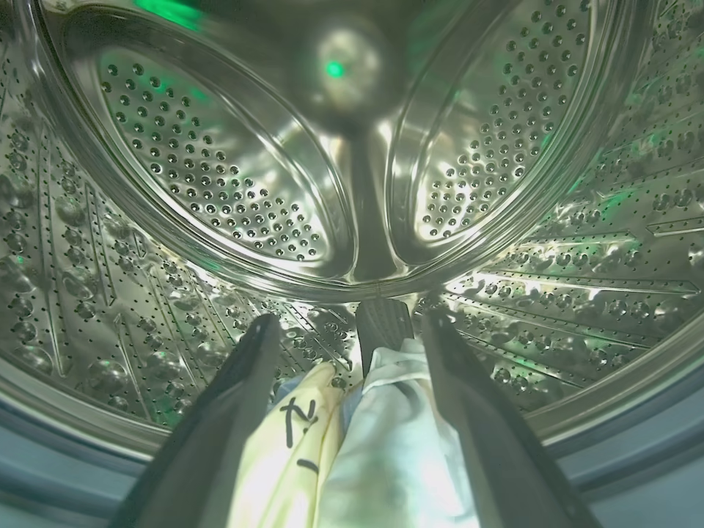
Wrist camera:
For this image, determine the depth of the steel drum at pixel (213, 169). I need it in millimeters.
It's 380 mm away.
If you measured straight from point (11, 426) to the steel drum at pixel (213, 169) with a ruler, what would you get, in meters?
Roughly 0.302 m.
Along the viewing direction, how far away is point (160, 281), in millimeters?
Its depth is about 358 mm.
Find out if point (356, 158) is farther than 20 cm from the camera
Yep.
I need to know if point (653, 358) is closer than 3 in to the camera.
Nope.
